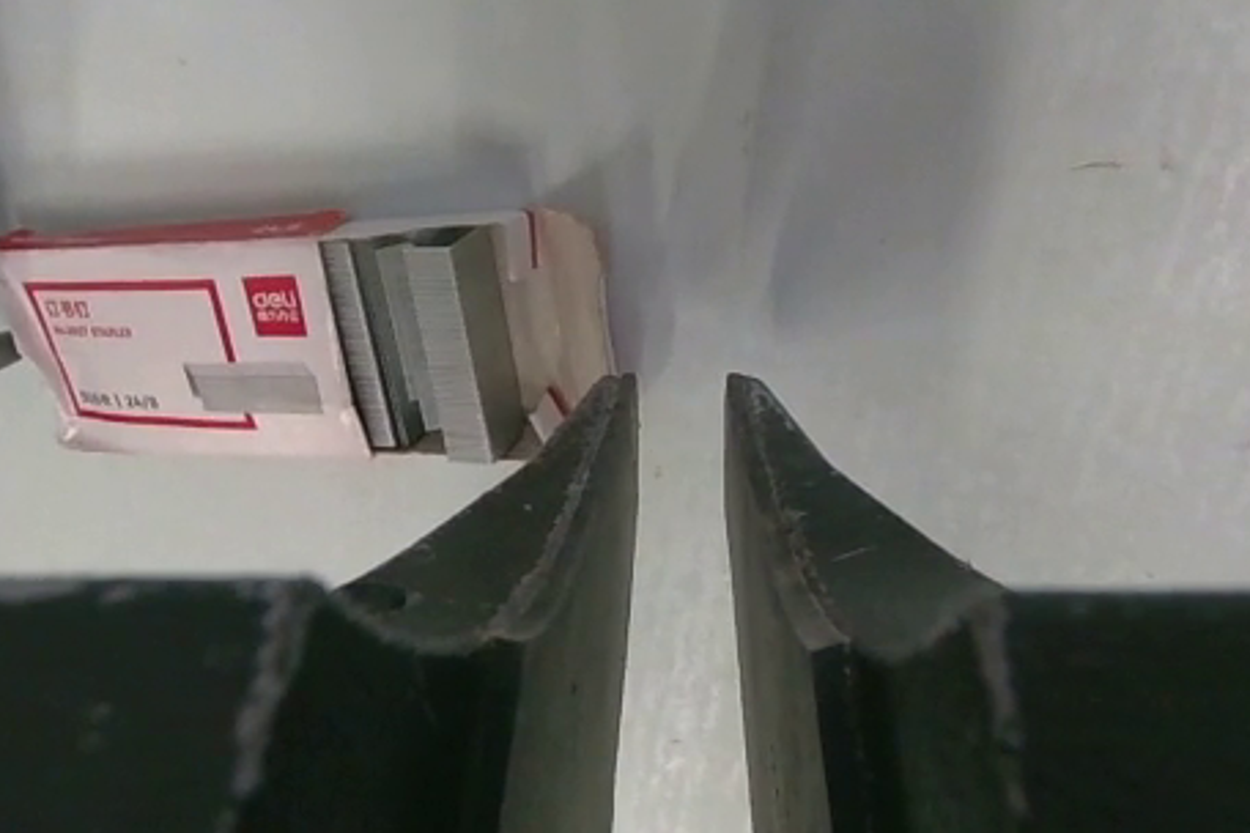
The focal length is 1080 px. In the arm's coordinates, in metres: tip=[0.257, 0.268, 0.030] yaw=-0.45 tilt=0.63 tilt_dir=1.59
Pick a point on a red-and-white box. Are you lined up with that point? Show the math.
Red-and-white box: at (135, 316)
Spot straight below the gripper: (690, 386)
Error right in the image ≈ -0.085 m
Error up in the image ≈ 0.007 m
Image right, in the arm's axes = (cos(yaw), sin(yaw)) = (cos(-0.45), sin(-0.45)) = (0.900, -0.435)
Image up, in the arm's axes = (-sin(yaw), cos(yaw)) = (0.435, 0.900)
Move = error right × image right + error up × image up = -0.085 × (0.900, -0.435) + 0.007 × (0.435, 0.900) = (-0.073, 0.043) m
Goal = tip + move = (0.257, 0.268) + (-0.073, 0.043) = (0.184, 0.311) m
Length of the move = √((-0.073)² + 0.043²) = 0.085 m
Lined up (within 0.02 m)? 0.085 ≥ 0.02, so no
